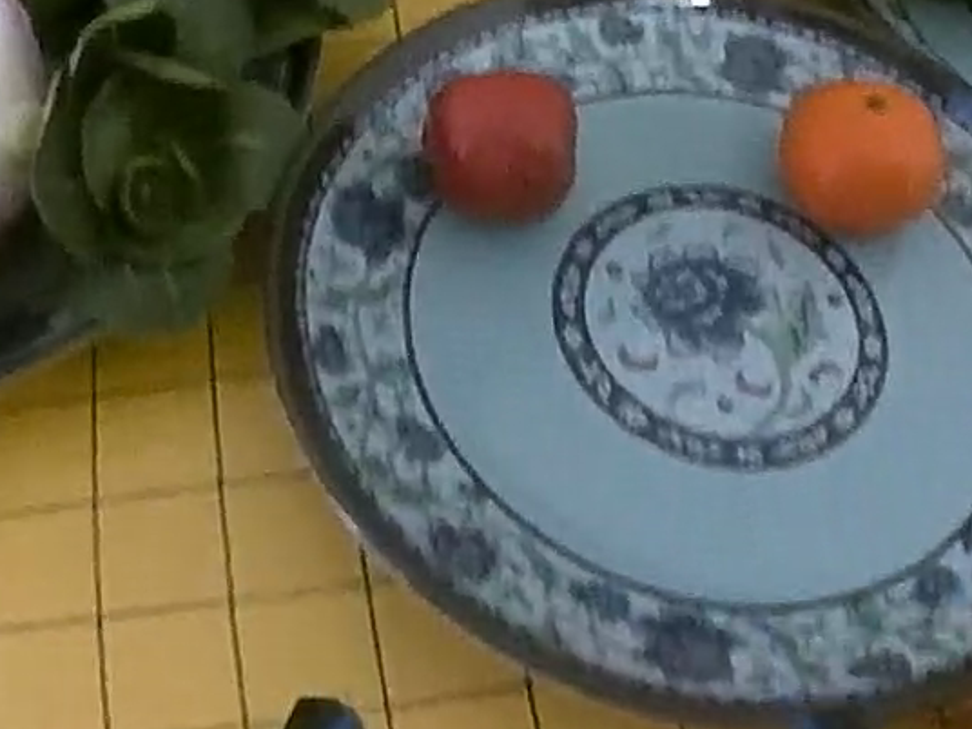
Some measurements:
Which would be easier to squeeze onto a nearly full shelf, the central plate seen at x=709, y=456 or the red fruit seen at x=499, y=136?

The red fruit

If told to leave out the wider object, which of the central plate seen at x=709, y=456 or the red fruit seen at x=499, y=136 would you keep?

The red fruit

